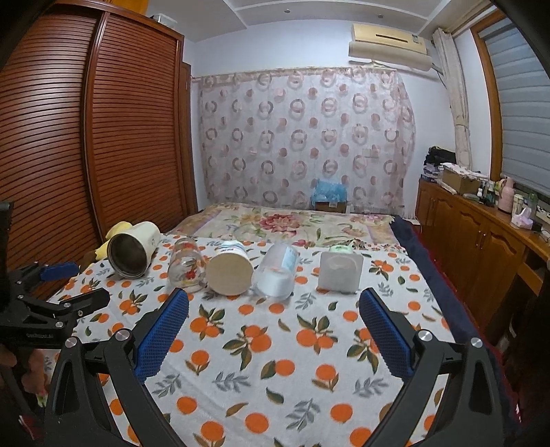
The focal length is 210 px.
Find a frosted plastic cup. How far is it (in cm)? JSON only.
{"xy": [270, 280], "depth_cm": 31.0}
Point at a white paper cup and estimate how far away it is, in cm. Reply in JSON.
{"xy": [230, 270], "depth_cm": 29.3}
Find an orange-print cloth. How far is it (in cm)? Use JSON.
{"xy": [256, 371], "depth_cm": 18.5}
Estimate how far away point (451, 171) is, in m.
1.21
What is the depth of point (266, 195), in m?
2.29
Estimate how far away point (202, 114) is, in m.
2.07
